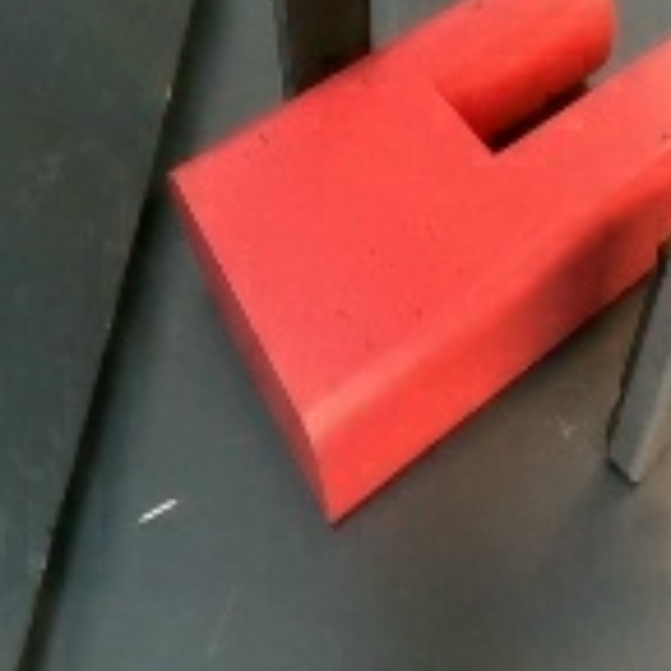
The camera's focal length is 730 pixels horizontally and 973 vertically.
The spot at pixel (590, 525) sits 12.1 cm from the camera.
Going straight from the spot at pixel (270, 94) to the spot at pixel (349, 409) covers 9.5 cm.
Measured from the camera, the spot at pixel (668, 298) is 10.9 cm away.
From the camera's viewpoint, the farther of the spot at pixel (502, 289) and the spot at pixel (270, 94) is the spot at pixel (270, 94).
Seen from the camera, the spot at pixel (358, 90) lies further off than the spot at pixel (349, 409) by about 3.5 cm.
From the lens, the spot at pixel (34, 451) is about 12.9 cm away.
